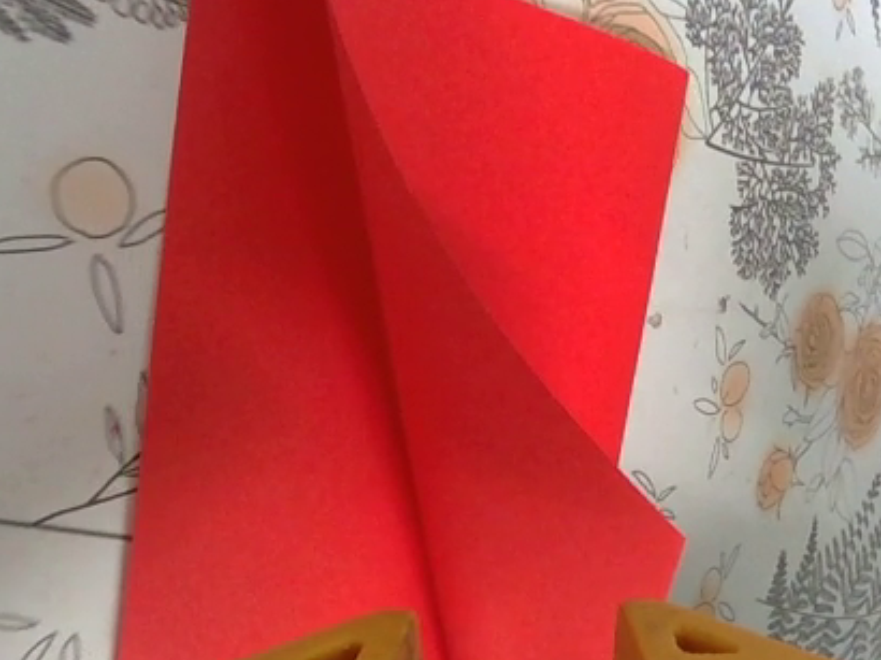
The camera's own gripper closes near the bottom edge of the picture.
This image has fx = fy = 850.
Is the tool tip left of the red paper located at (420,170)?
(A) No (B) Yes

(A) No

If we only count the gripper's forward direction, how far is the red paper located at (420,170) from the fingertips?
(A) 12 cm (B) 56 cm (C) 26 cm (D) 6 cm

(D) 6 cm

Vertical misalignment, gripper frame, to the red paper located at (420,170): how much and which way?
(A) up 4 cm (B) down 4 cm

(A) up 4 cm

